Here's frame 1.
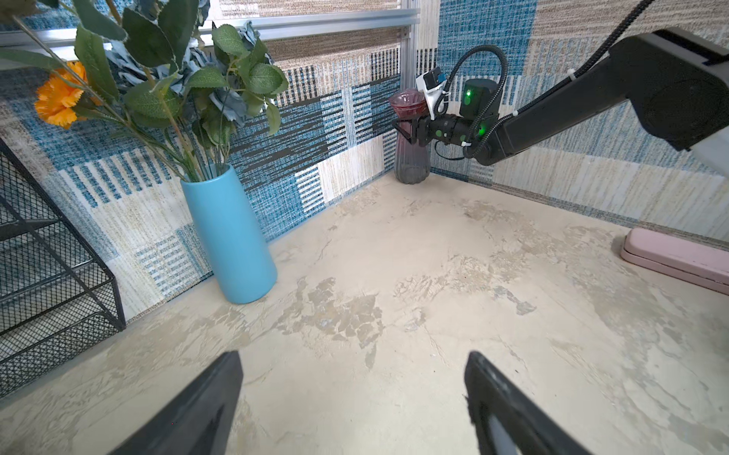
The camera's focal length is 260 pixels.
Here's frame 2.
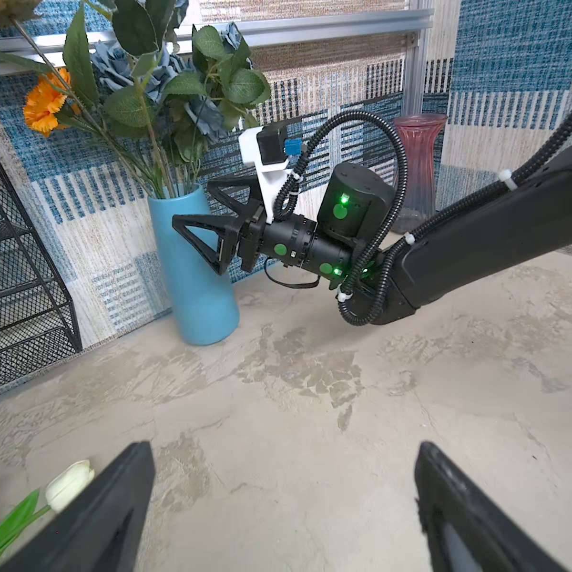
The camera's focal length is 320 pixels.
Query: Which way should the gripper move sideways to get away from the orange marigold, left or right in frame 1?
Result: right
